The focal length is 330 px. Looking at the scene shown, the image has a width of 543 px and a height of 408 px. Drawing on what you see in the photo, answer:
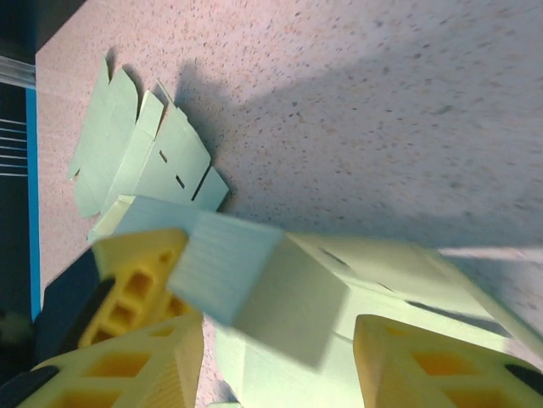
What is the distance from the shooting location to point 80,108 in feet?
1.67

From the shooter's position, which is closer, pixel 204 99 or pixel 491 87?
pixel 491 87

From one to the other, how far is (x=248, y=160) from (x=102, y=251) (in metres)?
0.17

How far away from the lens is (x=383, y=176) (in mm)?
214

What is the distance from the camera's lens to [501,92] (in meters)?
0.17

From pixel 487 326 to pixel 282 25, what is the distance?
0.25 meters

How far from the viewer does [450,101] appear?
19.0 centimetres

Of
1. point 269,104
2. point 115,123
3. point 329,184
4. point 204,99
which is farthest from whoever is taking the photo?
point 115,123

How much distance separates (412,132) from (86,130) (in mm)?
467

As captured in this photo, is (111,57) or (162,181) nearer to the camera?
(162,181)

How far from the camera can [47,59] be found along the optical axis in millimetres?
600

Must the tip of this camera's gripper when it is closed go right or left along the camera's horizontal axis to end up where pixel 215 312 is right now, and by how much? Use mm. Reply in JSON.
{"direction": "left", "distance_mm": 20}

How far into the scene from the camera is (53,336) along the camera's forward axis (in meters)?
0.12

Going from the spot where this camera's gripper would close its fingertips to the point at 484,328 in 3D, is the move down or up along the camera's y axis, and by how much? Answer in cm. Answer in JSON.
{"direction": "down", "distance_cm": 3.1}

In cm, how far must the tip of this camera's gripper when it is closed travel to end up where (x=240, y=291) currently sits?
2.0

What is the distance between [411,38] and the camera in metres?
0.20

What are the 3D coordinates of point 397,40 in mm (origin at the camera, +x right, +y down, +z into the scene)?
(79, -106, 209)

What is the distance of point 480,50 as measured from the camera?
181mm

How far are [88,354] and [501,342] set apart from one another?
0.20 meters

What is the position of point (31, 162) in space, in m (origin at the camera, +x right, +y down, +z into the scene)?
(-0.505, -0.094, 0.690)

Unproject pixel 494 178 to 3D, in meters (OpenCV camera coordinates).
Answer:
(0.119, -0.015, 0.177)

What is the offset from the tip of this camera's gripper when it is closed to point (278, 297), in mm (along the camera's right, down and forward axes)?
(1, -4, 18)

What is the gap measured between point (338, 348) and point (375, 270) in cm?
6.7

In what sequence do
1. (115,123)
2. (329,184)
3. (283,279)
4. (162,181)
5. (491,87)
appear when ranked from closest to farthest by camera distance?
(283,279), (491,87), (329,184), (162,181), (115,123)

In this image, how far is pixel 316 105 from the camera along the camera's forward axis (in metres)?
0.25

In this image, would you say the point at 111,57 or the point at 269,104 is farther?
the point at 111,57

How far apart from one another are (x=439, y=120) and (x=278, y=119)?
12.1cm
